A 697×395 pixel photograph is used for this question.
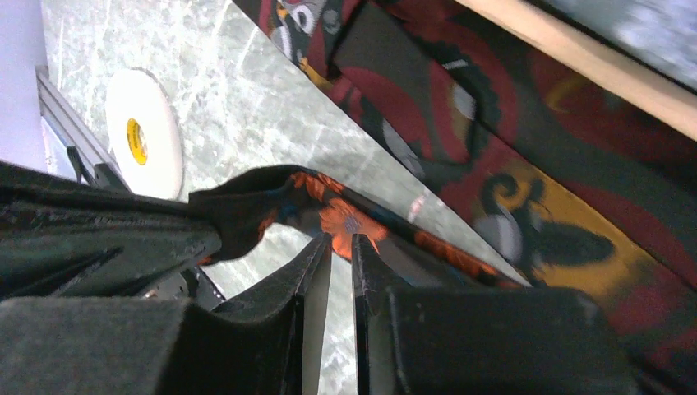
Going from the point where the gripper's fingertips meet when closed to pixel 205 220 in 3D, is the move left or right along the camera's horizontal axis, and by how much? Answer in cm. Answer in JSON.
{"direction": "left", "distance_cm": 5.3}

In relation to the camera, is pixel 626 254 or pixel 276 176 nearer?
pixel 626 254

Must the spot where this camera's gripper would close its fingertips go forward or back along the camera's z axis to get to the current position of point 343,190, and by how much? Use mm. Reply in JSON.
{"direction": "forward", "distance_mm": 35}

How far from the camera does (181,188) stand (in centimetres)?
30.3

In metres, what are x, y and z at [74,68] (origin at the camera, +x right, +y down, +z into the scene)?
(-0.312, -0.141, 0.391)

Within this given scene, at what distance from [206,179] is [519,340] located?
0.28 metres

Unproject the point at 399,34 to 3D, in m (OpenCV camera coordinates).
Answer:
(0.017, -0.062, 0.136)

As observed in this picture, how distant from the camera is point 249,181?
0.17 m

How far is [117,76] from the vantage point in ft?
1.04

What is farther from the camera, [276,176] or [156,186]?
[156,186]

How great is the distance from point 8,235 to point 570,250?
6.68 inches

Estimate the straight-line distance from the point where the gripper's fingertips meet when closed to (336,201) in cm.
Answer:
3.9

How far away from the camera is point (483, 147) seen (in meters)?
0.13

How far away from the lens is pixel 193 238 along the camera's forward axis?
135mm

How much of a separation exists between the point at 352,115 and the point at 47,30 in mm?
468

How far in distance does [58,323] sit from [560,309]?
0.149ft

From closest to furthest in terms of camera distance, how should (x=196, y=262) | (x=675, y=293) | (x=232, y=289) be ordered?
(x=675, y=293)
(x=196, y=262)
(x=232, y=289)

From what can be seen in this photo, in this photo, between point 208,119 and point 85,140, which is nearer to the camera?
point 208,119

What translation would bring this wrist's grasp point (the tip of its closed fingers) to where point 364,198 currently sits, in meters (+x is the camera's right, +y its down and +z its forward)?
(0.011, -0.017, 0.030)

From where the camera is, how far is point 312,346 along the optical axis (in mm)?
93

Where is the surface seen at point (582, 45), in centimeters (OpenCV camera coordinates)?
(4.7, -3.1, 7.3)

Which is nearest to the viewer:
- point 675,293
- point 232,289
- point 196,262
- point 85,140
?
point 675,293

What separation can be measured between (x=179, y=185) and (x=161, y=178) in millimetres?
19

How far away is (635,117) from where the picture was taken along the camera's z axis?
105 millimetres

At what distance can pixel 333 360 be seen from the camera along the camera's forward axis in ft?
0.76

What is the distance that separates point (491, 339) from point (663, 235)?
11.3 cm

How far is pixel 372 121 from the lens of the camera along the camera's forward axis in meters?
0.16
